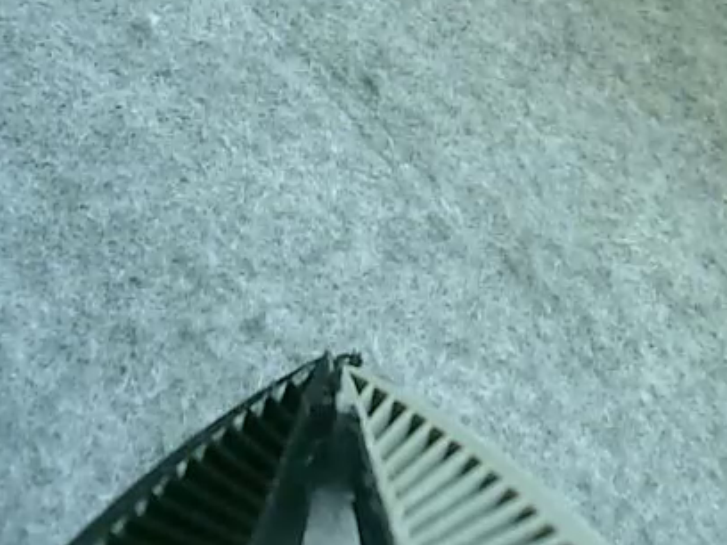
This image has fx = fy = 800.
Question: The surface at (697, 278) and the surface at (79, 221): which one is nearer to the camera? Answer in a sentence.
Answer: Of the surface at (697, 278) and the surface at (79, 221), the shallower in depth is the surface at (79, 221).

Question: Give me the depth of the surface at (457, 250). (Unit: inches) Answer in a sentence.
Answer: In camera coordinates, the surface at (457, 250) has a depth of 8.3 inches.

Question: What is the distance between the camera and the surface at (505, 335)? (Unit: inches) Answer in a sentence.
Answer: The surface at (505, 335) sits 8.0 inches from the camera.

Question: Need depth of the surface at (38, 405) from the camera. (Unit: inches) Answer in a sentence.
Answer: In camera coordinates, the surface at (38, 405) has a depth of 6.3 inches.

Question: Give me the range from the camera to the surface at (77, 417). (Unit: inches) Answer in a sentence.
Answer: From the lens, the surface at (77, 417) is about 6.3 inches away.

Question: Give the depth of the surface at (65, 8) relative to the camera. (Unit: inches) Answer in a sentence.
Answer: The depth of the surface at (65, 8) is 7.8 inches.

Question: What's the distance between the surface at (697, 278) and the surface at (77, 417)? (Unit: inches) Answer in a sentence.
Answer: Taking depth into account, the surface at (697, 278) and the surface at (77, 417) are 6.9 inches apart.

